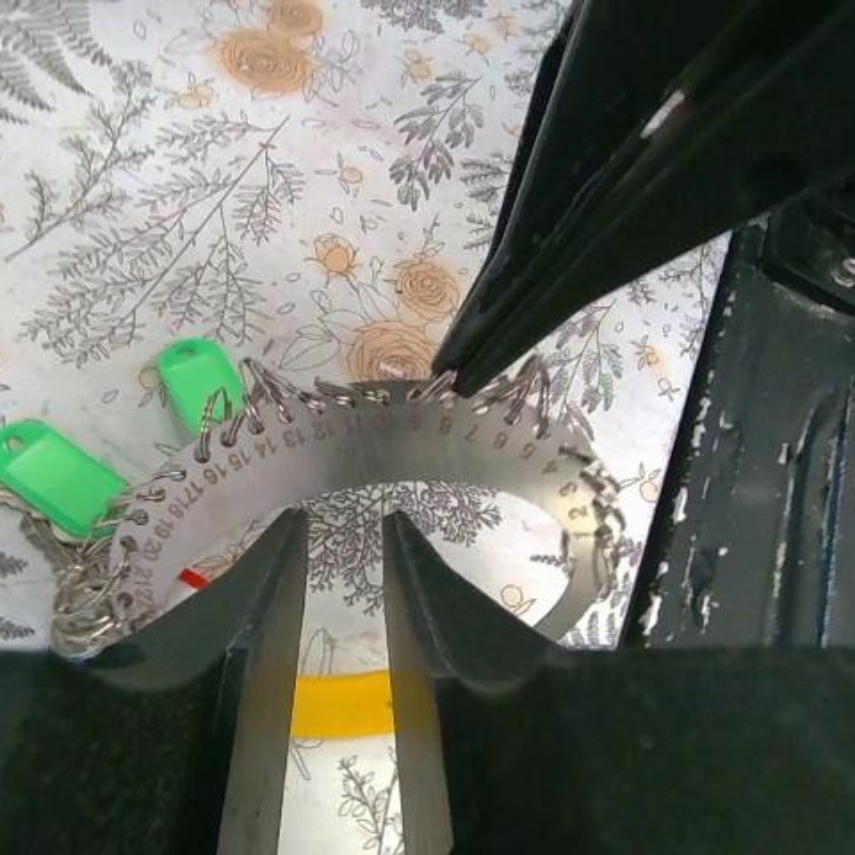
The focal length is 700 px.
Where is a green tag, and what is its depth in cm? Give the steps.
Location: (27, 455)
Endpoints: (31, 505), (74, 444)
Size in the image = sqrt((74 - 31)^2 + (505 - 444)^2) = 75 px
Real size ≈ 2.2 cm
Distance from the camera = focal length * real size / size in the image = 700 * 2.2 / 75 = 20.5 cm
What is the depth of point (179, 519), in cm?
17.1
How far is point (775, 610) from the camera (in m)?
0.243
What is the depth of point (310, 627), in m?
0.206
